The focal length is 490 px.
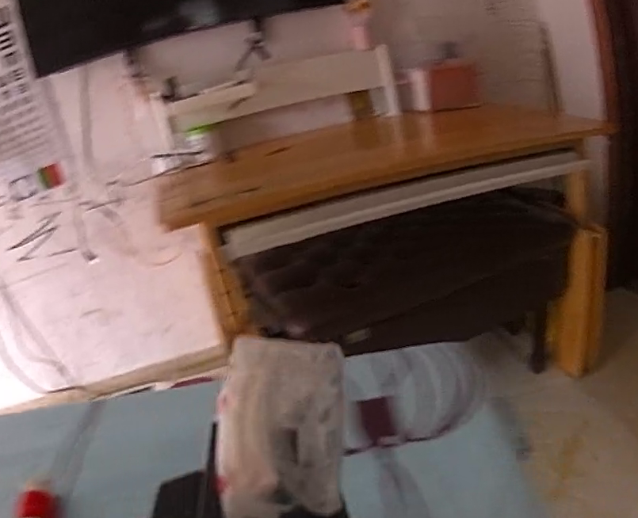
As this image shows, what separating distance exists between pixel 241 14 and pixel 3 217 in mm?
987

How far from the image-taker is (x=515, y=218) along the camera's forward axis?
1.269 m

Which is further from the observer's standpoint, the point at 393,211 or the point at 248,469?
the point at 393,211

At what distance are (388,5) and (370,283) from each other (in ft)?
3.392

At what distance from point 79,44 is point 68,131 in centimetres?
28.0

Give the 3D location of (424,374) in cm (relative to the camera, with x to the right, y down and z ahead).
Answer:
(7.1, 7.4, 31.3)

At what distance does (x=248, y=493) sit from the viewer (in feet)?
0.253

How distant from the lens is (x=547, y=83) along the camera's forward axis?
1787mm

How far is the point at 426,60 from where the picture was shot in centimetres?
159.4

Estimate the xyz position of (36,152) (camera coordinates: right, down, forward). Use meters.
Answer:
(-0.860, -0.364, 1.322)

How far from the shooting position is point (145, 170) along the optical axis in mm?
1433

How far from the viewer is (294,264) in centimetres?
121.6

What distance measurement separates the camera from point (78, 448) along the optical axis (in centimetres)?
28.9

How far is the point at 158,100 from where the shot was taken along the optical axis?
4.316ft

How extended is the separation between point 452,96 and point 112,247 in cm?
120.9

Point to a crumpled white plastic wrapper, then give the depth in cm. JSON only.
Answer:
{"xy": [285, 432], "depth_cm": 8.3}

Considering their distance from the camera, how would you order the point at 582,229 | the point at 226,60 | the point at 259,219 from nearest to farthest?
the point at 259,219, the point at 582,229, the point at 226,60

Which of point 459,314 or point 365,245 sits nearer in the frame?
point 459,314
